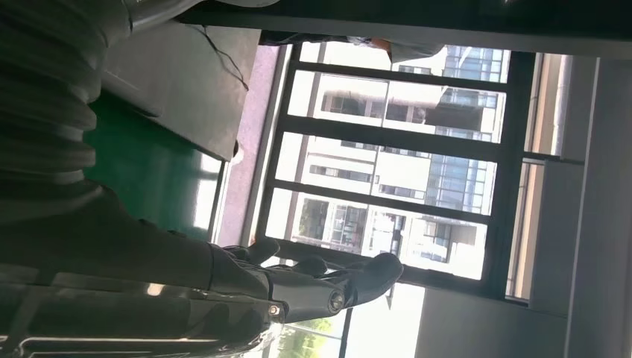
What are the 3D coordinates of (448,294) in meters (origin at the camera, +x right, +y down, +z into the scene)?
(0.947, 0.792, 2.267)

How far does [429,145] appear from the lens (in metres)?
2.597

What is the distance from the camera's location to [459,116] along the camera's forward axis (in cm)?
258.5

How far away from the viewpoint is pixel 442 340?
2.203 m

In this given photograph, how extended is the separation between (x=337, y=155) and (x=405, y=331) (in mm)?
1452

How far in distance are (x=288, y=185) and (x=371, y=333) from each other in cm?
134.0

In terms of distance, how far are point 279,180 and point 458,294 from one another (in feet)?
5.407

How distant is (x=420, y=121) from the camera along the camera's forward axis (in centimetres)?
264.6

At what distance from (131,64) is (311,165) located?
2.389 meters

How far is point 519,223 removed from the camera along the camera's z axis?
7.757 feet

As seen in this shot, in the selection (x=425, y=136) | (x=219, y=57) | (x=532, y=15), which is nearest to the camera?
(x=532, y=15)

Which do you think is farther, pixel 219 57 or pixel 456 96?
pixel 456 96

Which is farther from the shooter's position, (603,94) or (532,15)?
(603,94)

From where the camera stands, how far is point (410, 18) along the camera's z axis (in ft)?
1.298

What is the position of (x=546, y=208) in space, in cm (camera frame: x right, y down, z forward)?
(164.7, 17.8, 225.8)

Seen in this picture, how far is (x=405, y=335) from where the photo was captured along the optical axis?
227.2 centimetres

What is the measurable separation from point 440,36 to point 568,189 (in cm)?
245.5

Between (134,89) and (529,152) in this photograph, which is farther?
(529,152)

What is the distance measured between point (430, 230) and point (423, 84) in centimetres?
121.8

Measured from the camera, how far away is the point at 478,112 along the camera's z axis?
256.1cm

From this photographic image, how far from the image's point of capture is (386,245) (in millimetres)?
2540

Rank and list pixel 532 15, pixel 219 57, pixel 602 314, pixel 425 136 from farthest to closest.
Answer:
pixel 425 136, pixel 602 314, pixel 219 57, pixel 532 15

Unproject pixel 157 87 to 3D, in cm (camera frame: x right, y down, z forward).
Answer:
(-22.7, -13.8, 46.1)
